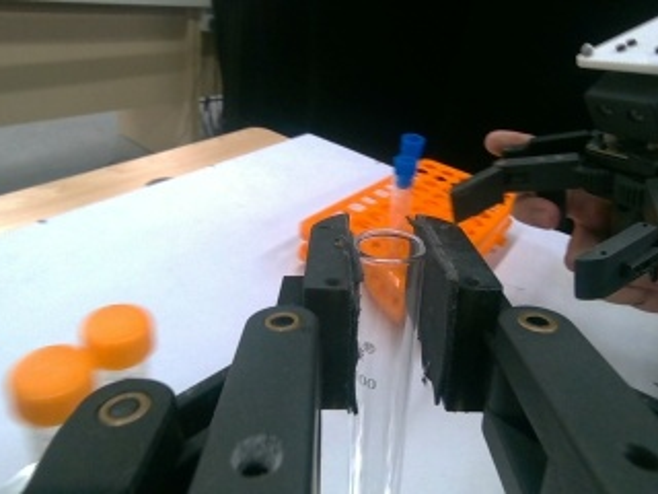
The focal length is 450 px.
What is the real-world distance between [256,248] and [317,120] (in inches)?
44.95

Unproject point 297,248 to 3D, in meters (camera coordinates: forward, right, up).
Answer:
(0.423, -0.030, -0.001)

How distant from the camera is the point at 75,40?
1.429 meters

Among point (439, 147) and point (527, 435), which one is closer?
point (527, 435)

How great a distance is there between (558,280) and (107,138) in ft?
7.129

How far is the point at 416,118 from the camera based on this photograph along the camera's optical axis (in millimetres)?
1212

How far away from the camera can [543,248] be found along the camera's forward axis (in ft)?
1.592

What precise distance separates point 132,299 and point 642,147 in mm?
342

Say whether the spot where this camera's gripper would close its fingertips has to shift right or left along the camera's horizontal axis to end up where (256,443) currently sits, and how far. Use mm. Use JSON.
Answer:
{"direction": "left", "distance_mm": 20}

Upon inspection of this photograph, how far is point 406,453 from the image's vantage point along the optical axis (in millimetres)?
261

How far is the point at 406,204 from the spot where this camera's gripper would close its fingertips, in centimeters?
21.6

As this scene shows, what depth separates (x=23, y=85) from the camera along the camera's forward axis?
1.384 meters

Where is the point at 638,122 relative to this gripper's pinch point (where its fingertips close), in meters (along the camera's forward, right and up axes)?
(0.110, 0.145, 0.065)

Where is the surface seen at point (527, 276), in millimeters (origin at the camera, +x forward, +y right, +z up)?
(433, 195, -29)

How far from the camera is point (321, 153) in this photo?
0.623 metres

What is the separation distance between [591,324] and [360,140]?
1.067 metres

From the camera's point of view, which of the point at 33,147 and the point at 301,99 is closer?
the point at 301,99

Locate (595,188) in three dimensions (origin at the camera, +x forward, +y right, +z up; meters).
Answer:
(0.251, 0.152, 0.033)

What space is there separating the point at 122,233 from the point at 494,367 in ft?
1.282

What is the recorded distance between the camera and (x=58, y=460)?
50 mm

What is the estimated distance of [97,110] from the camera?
1.602 m

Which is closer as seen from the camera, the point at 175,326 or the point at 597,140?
the point at 597,140

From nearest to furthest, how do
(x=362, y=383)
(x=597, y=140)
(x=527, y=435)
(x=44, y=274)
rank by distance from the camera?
(x=527, y=435) < (x=362, y=383) < (x=597, y=140) < (x=44, y=274)

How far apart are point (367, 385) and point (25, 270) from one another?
0.345 meters

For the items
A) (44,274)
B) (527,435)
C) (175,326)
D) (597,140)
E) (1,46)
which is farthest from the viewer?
(1,46)

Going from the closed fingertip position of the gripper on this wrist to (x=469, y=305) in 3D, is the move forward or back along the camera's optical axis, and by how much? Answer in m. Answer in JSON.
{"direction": "back", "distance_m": 0.034}

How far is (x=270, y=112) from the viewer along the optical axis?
151.8cm
